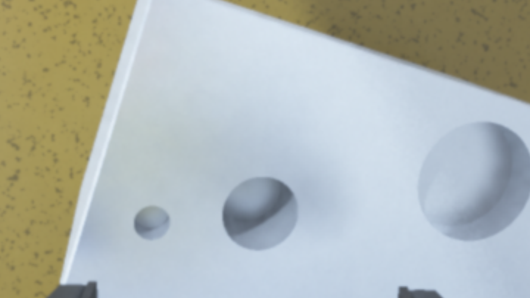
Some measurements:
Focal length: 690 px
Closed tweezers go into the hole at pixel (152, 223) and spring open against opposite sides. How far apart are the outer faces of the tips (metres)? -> 0.007 m
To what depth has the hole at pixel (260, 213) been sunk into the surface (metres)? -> 0.017 m
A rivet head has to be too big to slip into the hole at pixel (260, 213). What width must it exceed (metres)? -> 0.015 m
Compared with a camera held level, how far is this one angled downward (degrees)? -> 71 degrees
